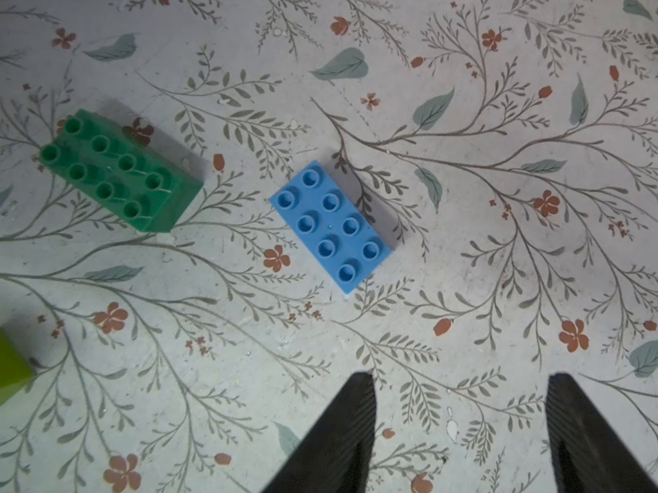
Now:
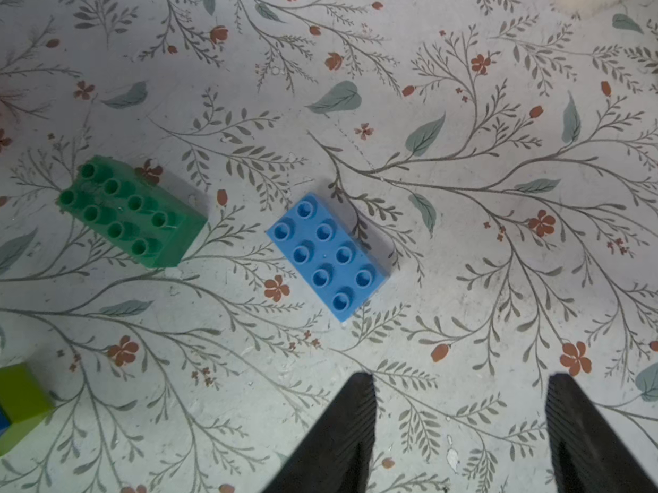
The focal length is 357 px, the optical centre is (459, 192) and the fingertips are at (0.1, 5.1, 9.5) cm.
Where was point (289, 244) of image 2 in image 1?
[293, 213]
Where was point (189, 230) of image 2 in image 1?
[184, 195]
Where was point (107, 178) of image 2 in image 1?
[94, 134]
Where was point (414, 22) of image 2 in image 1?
out of view
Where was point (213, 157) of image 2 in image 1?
[209, 119]
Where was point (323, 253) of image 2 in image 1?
[328, 224]
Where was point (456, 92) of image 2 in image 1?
[466, 67]
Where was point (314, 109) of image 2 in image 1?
[318, 75]
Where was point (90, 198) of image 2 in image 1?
[74, 156]
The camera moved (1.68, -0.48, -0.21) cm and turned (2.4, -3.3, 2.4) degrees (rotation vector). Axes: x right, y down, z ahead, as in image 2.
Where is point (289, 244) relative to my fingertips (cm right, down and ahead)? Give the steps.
In image 1: (293, 213)
Lens distortion: small
Corrected for the turn = (293, 213) rotated by (-2.4, 3.3, -2.4) degrees = (318, 234)
Disparity in x = 318 - 289 = 29 px
Pixels from centre = 318 - 459 = -141 px
Depth = (focal length × move right - pixels from centre × move ahead) / disparity = (357 × 1.68 - (-141) × (-0.21)) / 29 = (599.76 - 29.61) / 29 = 570.15 / 29 = 19.7 cm
Right of the camera ≈ -9.4 cm
Down from the camera ≈ 2.7 cm
Offset = (right, down, depth) - fingertips = (-9.4, 2.7, 19.7) - (0.1, 5.1, 9.5) = (-9.5, -2.4, 10.2) cm
Between the fingers? no
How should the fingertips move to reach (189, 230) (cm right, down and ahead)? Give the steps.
In image 1: (184, 195)
Lens distortion: small
Corrected for the turn = (184, 195) rotated by (-2.4, 3.3, -2.4) degrees = (216, 220)
Disparity in x = 216 - 189 = 27 px
Pixels from centre = 216 - 459 = -243 px
Depth = (focal length × move right - pixels from centre × move ahead) / disparity = (357 × 1.68 - (-243) × (-0.21)) / 27 = (599.76 - 51.03) / 27 = 548.73 / 27 = 20.3 cm
Right of the camera ≈ -15.4 cm
Down from the camera ≈ 2.0 cm
Offset = (right, down, depth) - fingertips = (-15.4, 2.0, 20.3) - (0.1, 5.1, 9.5) = (-15.5, -3.1, 10.8) cm
Between the fingers? no
